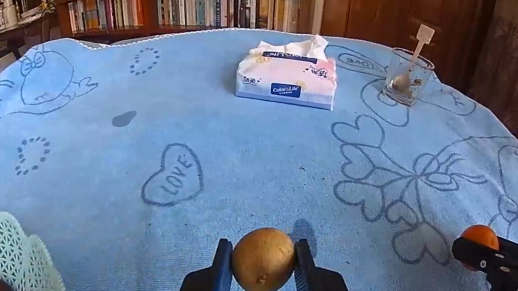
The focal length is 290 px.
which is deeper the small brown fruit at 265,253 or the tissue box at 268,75 Of the small brown fruit at 265,253 and the tissue box at 268,75, the more distant from the viewpoint is the tissue box.
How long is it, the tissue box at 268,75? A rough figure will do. At its longest, the tissue box at 268,75 measures roughly 5 inches.
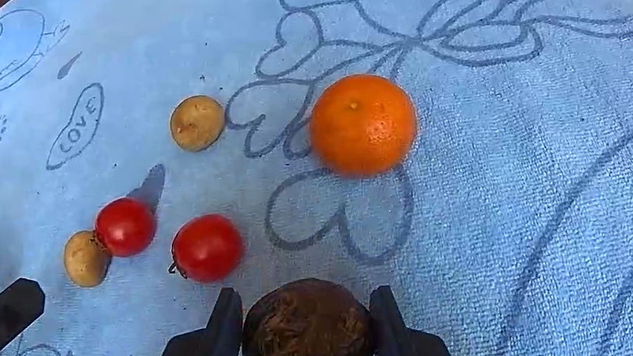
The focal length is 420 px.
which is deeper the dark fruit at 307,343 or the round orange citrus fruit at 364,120 Of the dark fruit at 307,343 and the round orange citrus fruit at 364,120, the more distant from the viewpoint is the round orange citrus fruit.
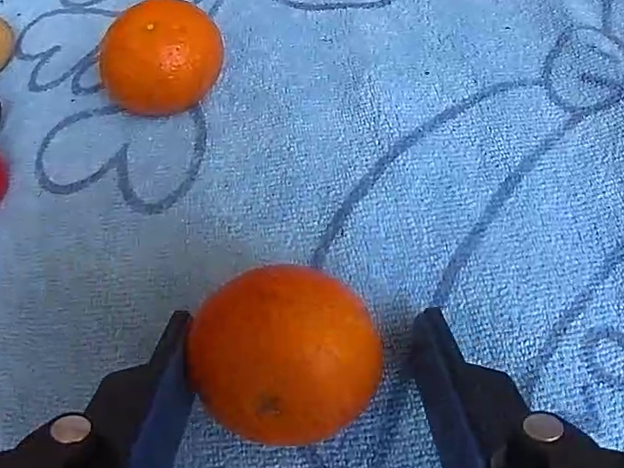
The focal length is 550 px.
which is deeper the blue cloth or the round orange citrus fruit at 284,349 Of the blue cloth and the round orange citrus fruit at 284,349, the more distant from the viewpoint is the blue cloth.
